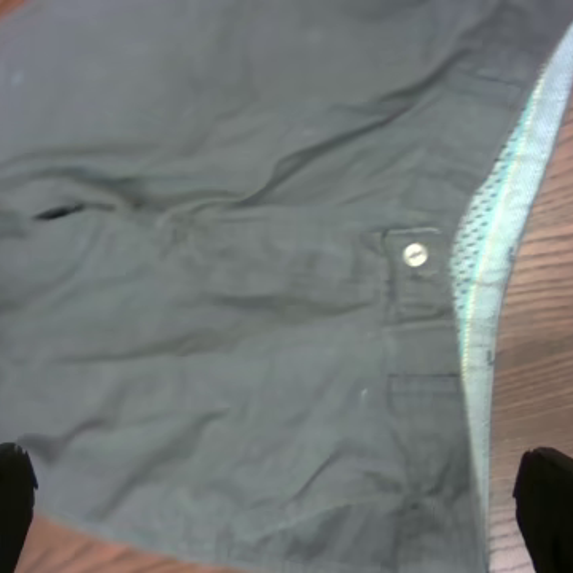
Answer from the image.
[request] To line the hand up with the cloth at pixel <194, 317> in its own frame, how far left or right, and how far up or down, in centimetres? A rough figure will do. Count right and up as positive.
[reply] -7, -13
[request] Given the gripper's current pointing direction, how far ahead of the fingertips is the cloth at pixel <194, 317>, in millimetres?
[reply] 302
